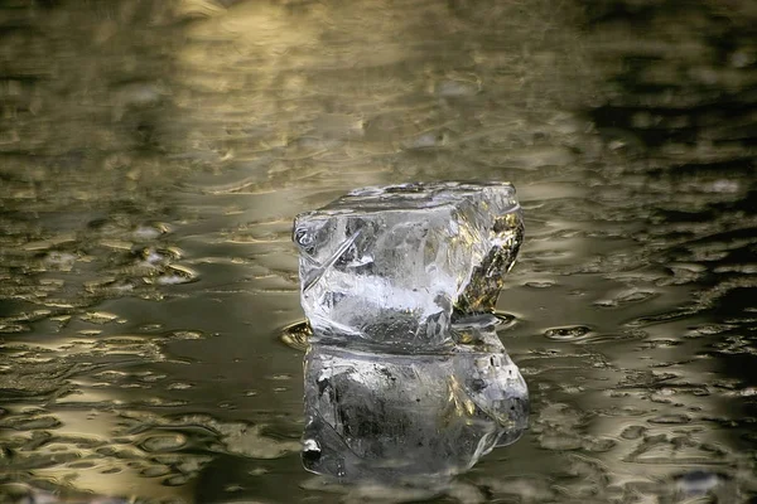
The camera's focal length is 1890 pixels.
For a 0.2 meters opening, is the melting ice block at (405, 261) narrow enough? Reply YES or NO.
YES
What's the depth of the melting ice block at (405, 261) in this frame? Use a full sentence.
Along the camera's viewing axis, the melting ice block at (405, 261) is 0.987 meters out.
